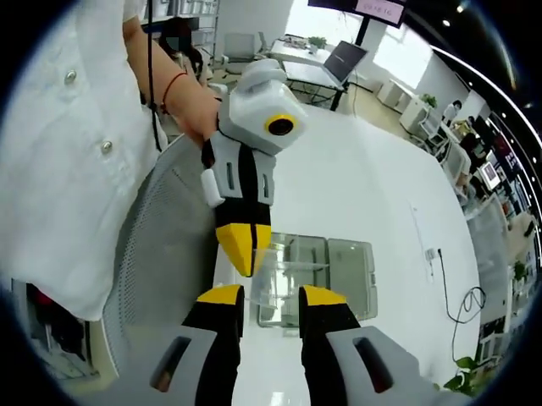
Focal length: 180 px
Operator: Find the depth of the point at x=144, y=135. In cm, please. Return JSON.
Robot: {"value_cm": 16.8}
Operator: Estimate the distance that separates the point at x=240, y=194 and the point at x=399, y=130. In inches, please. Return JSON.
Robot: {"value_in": 155.4}
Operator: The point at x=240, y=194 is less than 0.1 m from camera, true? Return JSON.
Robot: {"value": false}
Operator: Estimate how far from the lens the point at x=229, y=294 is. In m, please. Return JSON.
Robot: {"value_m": 0.090}
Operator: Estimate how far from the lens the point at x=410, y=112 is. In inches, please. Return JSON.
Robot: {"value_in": 99.1}
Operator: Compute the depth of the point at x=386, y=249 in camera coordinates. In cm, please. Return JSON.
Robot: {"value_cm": 38.0}
